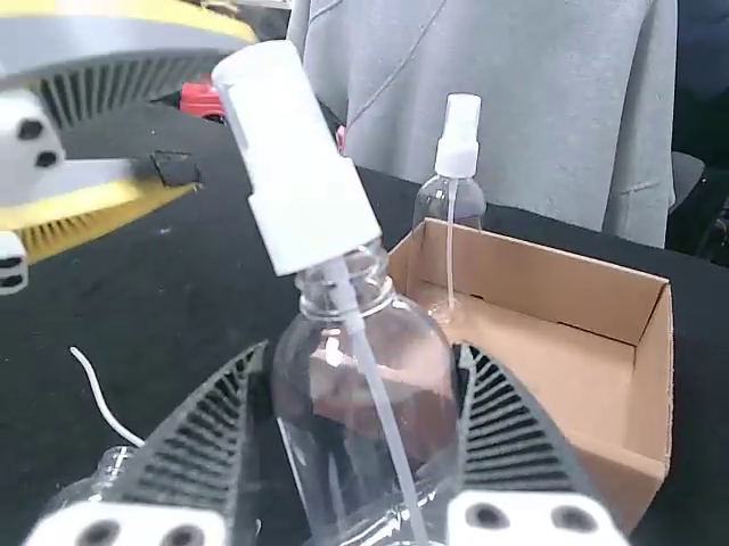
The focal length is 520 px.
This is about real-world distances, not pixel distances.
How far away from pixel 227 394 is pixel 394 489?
1.74 inches

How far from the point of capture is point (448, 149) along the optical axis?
302mm

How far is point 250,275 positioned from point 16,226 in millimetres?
239

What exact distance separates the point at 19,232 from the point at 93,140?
0.535 meters

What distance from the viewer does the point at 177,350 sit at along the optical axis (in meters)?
0.319

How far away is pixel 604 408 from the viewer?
271mm

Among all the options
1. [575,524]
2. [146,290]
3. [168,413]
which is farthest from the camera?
[146,290]

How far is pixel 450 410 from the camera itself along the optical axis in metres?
0.119

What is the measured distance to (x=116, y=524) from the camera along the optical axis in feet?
0.254

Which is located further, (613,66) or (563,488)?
(613,66)

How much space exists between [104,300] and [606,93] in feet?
1.841

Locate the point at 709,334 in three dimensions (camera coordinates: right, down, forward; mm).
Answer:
(215, 41, 317)

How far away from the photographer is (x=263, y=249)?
0.417m

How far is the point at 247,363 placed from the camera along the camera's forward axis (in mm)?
124

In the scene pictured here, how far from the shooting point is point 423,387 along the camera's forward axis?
116 mm

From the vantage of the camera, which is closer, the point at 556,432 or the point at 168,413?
the point at 556,432

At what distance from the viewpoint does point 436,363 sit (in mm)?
119

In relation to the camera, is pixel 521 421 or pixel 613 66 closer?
pixel 521 421

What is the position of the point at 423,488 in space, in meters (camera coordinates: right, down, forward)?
(0.015, 0.050, 0.118)

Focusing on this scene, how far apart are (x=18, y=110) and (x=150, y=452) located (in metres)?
0.080

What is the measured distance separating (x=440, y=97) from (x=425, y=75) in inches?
1.33

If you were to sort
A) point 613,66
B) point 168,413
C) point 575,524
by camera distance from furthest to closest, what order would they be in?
point 613,66, point 168,413, point 575,524

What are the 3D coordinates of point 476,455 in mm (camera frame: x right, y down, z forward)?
(21, 34, 94)
